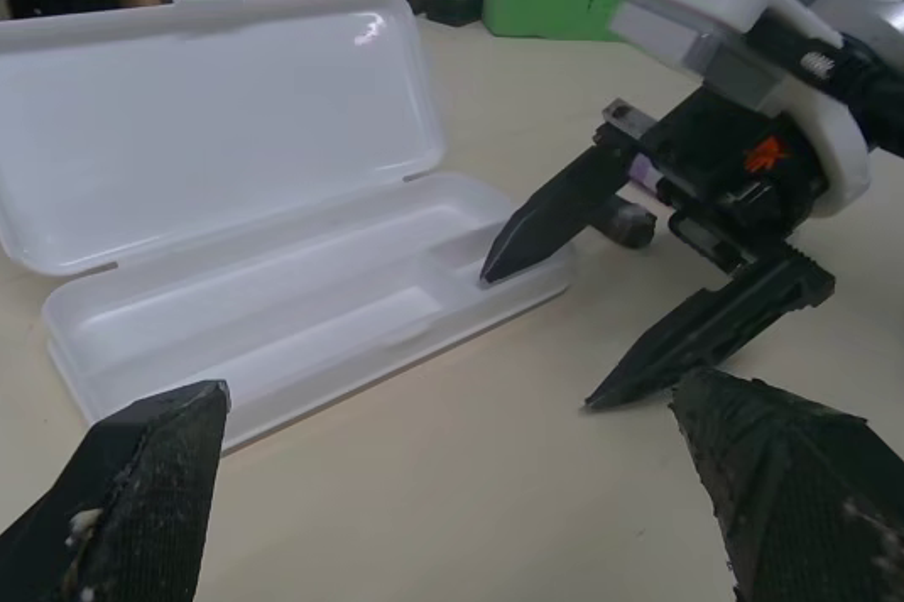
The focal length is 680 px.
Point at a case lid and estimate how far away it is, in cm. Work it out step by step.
Position in the image: (125, 134)
Endpoints: (163, 7), (219, 232)
Size in the image = √((219 − 163)² + (232 − 7)²) = 232 px
Actual size ≈ 8.6 cm
Distance from the camera = focal length × actual size ÷ size in the image = 680 × 8.6 ÷ 232 = 25.2 cm
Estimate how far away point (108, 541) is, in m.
0.063
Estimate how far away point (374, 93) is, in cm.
30.9
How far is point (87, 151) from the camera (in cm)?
24.4
